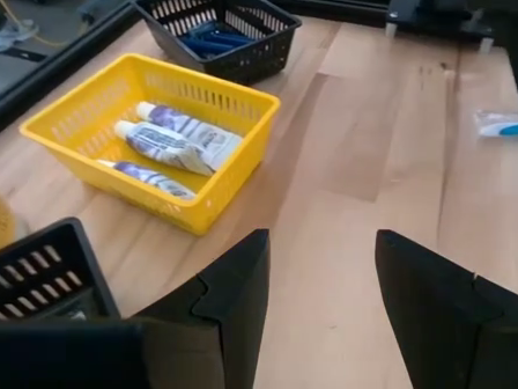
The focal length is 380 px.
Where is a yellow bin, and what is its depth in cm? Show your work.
Position in the image: (71, 127)
Endpoints: (74, 89), (250, 172)
Span in pixels = √((250 − 74)² + (172 − 89)²) = 195 px
Actual span ≈ 15.0 cm
Depth = focal length × actual span ÷ span in pixels = 380 × 15.0 ÷ 195 = 29.2 cm
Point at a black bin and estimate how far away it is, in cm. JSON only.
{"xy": [209, 0], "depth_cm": 43.8}
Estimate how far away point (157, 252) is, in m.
0.258
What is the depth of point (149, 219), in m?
0.275
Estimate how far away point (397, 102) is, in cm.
36.0
